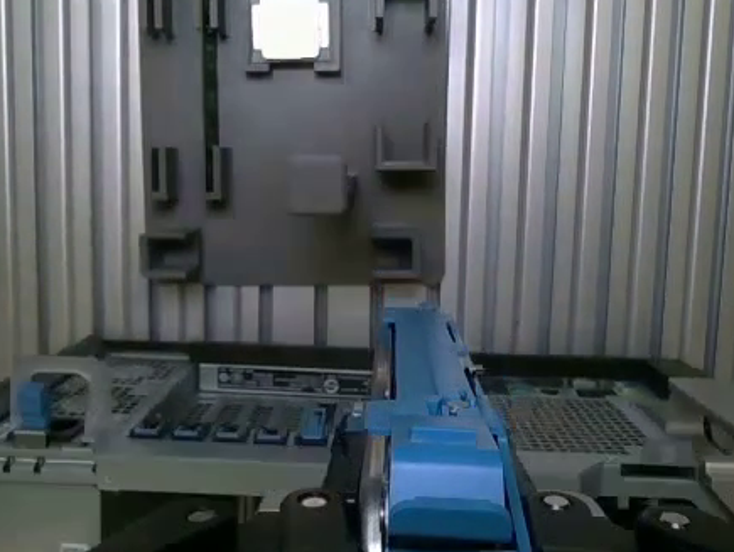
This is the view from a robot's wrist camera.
Find the distance between point (80, 311) and the camera. Report lengths in cm. Round it.

46 cm

Checking: how far is point (603, 235) from my camera right now (cm)? Round it.

46 cm

Guess how far point (429, 78) is from the lens. Report lengths in cm. Round it.

44 cm

Tell me which of point (466, 541) and point (507, 26) sits nearer to the lens.

Point (466, 541)

